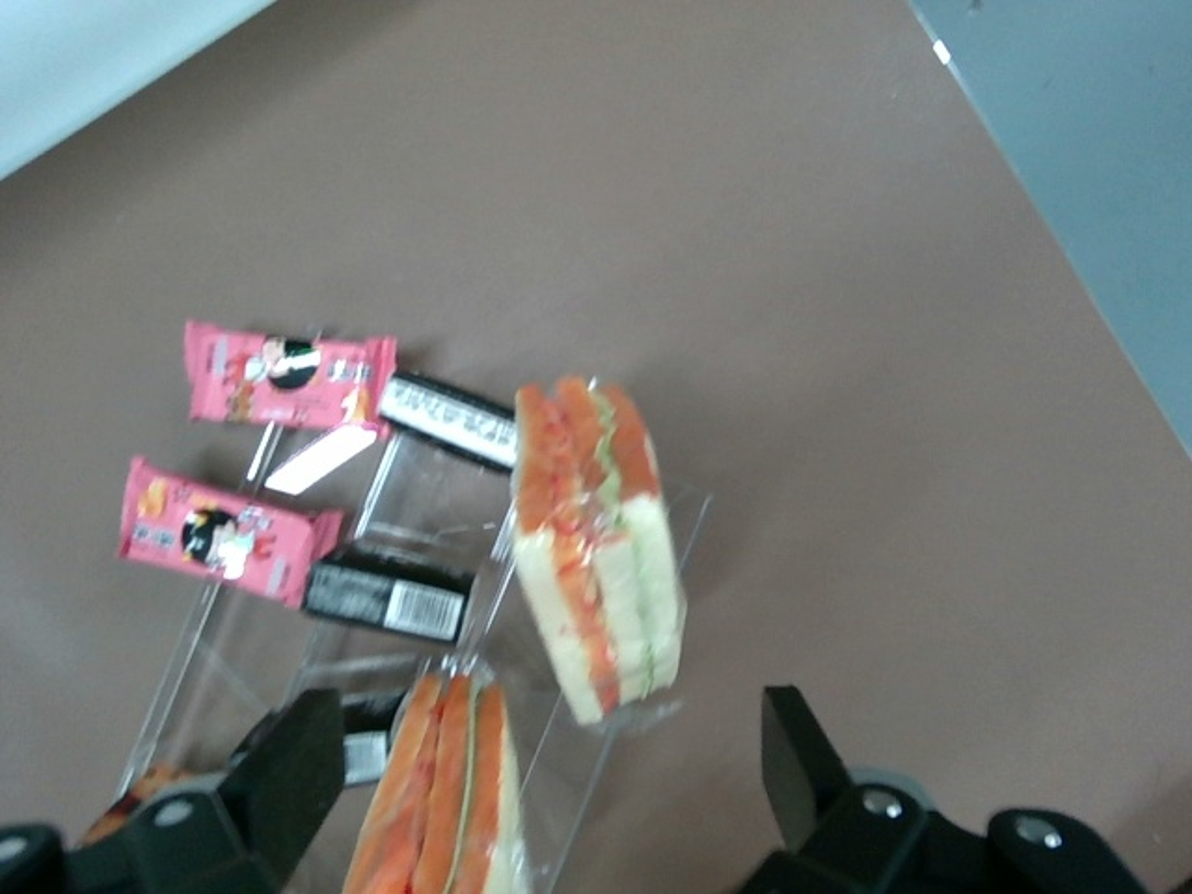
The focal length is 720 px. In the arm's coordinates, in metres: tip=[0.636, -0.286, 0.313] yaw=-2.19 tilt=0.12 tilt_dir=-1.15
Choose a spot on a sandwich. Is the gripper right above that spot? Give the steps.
Sandwich: at (593, 550)
Spot straight below the gripper: (561, 600)
Offset right in the image: about 0.010 m
Offset up in the image: about 0.020 m
Image right, in the arm's axes = (cos(yaw), sin(yaw)) = (cos(-2.19), sin(-2.19)) = (-0.580, -0.814)
Image up, in the arm's axes = (-sin(yaw), cos(yaw)) = (0.814, -0.580)
Move = offset right * image right + offset up * image up = 0.010 * (-0.580, -0.814) + 0.020 * (0.814, -0.580) = (0.010, -0.020) m
Target = tip + move = (0.636, -0.286) + (0.010, -0.020) = (0.646, -0.306) m
Distance to move = sqrt(0.010^2 + (-0.020)^2) = 0.022 m
Lined up (within 0.02 m)? 0.022 >= 0.02, so no
